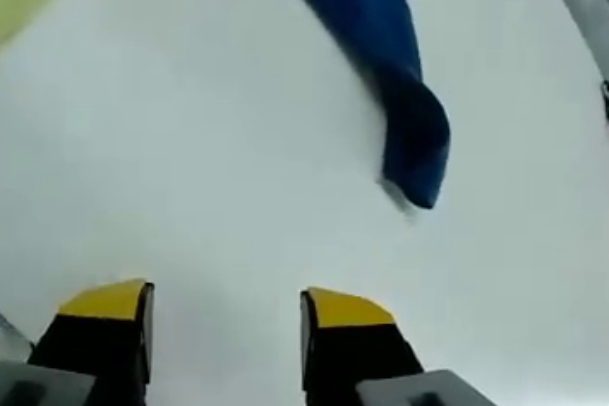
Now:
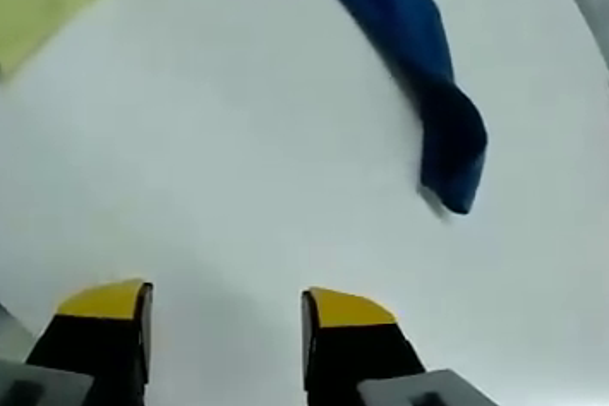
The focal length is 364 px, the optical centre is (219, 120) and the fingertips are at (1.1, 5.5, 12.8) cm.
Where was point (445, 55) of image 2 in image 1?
[413, 51]
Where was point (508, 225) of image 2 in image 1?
[483, 222]
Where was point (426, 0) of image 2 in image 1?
out of view
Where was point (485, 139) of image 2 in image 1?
[448, 133]
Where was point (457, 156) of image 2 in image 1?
[420, 150]
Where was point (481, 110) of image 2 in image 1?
[444, 104]
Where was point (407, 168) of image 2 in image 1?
[370, 163]
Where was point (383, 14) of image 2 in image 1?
[349, 12]
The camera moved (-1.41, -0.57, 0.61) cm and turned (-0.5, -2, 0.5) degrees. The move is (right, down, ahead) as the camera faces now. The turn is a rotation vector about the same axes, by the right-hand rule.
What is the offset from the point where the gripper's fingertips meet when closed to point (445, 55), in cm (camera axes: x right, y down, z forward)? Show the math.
Same point in image 1: (413, 51)
Lens distortion: too large to triangulate
Depth by eye ≈ 22.0 cm
Right of the camera ≈ 16.0 cm
Down from the camera ≈ -4.6 cm
From the fingertips = (right, down, depth) − fingertips = (16.0, -4.6, 22.0) − (1.1, 5.5, 12.8) = (14.9, -10.1, 9.2) cm
Between the fingers? no
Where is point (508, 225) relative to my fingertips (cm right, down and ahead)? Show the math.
Same point in image 1: (483, 222)
Lens distortion: too large to triangulate
Depth by eye ≈ 20.4 cm
Right of the camera ≈ 22.0 cm
Down from the camera ≈ 8.0 cm
From the fingertips = (right, down, depth) − fingertips = (22.0, 8.0, 20.4) − (1.1, 5.5, 12.8) = (20.9, 2.5, 7.6) cm
Between the fingers? no
